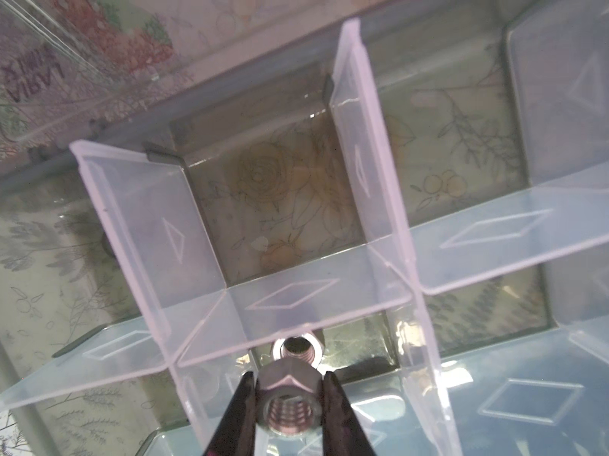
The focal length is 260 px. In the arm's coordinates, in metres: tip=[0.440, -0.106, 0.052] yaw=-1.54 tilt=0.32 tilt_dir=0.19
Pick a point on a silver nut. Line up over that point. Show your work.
Silver nut: pixel (287, 410)
Where the gripper would land: (293, 380)
Offset right in the image ≈ -0.001 m
Offset up in the image ≈ -0.004 m
Image right, in the arm's axes = (cos(yaw), sin(yaw)) = (cos(-1.54), sin(-1.54)) = (0.031, -1.000)
Image up, in the arm's axes = (-sin(yaw), cos(yaw)) = (1.000, 0.031)
Move = offset right * image right + offset up * image up = -0.001 * (0.031, -1.000) + (-0.004) * (1.000, 0.031) = (-0.004, 0.001) m
New position = tip + move = (0.440, -0.106) + (-0.004, 0.001) = (0.436, -0.105) m
Length of the move = sqrt((-0.004)^2 + 0.001^2) = 0.004 m
Lined up to begin with (within 0.02 m)? 0.004 < 0.02, so yes
